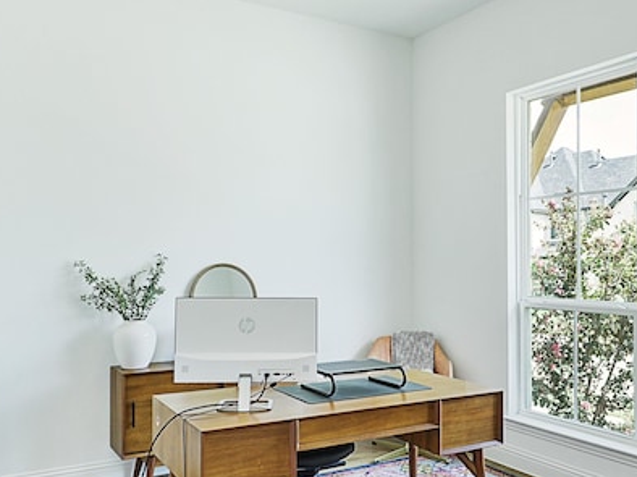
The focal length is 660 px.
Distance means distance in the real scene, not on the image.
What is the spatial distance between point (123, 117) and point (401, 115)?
1999mm

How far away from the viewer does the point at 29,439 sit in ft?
11.5

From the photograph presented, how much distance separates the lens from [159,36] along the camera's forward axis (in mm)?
3924

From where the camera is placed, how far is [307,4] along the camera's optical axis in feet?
13.9

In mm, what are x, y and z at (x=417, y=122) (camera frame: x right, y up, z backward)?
(722, 841, -4784)

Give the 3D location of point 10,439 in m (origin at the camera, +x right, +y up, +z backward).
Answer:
(-1.60, -1.04, -3.45)

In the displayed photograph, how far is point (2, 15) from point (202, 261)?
1677mm

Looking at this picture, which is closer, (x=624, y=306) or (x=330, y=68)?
(x=624, y=306)

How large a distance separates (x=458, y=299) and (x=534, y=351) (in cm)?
62

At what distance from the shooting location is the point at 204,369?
2290 mm

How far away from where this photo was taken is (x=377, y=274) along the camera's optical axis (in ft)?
15.3

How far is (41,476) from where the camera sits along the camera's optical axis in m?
3.50

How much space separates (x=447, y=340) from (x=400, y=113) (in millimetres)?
1660

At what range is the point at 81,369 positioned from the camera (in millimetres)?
3629

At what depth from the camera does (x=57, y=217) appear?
360cm

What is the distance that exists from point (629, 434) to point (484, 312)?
3.68 feet

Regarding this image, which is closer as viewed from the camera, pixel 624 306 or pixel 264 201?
pixel 624 306

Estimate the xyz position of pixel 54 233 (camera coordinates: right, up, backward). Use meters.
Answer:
(-1.42, 0.02, -3.59)

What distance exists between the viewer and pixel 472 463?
2.64 m

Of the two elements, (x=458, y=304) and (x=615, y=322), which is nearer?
(x=615, y=322)

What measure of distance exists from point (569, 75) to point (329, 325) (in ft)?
7.06
